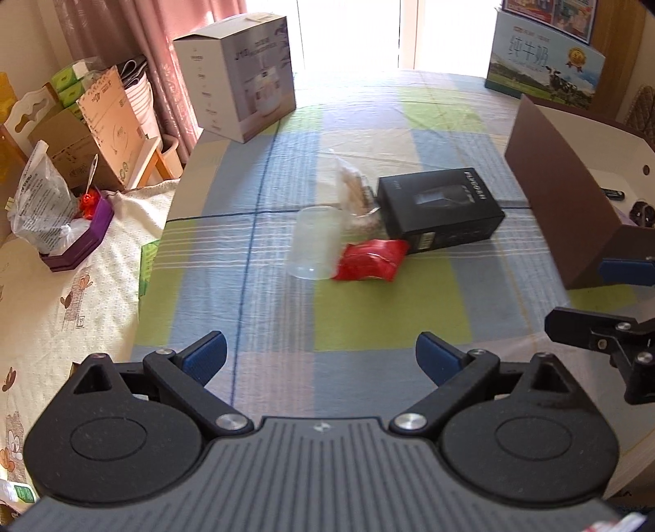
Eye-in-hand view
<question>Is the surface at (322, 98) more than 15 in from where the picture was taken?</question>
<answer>yes</answer>
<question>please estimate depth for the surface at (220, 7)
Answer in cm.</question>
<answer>93.9 cm</answer>
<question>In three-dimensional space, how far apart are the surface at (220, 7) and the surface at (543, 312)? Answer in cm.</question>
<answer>150.6 cm</answer>
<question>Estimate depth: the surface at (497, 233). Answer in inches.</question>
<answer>12.4 in</answer>
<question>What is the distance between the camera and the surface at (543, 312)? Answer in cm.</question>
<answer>25.1 cm</answer>
